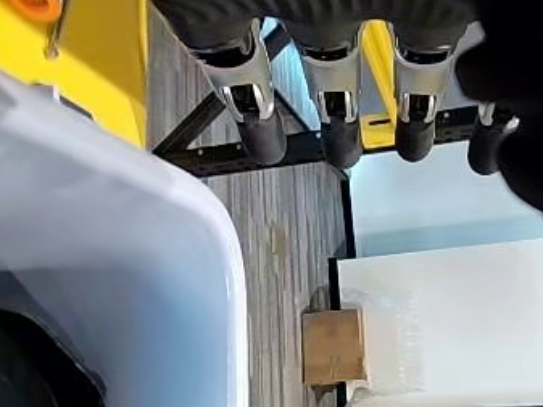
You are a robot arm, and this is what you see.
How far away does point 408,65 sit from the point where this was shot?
14.4cm, roughly.
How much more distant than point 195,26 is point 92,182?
Around 7.6cm deeper.
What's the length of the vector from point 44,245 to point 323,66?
Roughly 13.2cm.
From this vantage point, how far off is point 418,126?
I'd say 17.2cm.
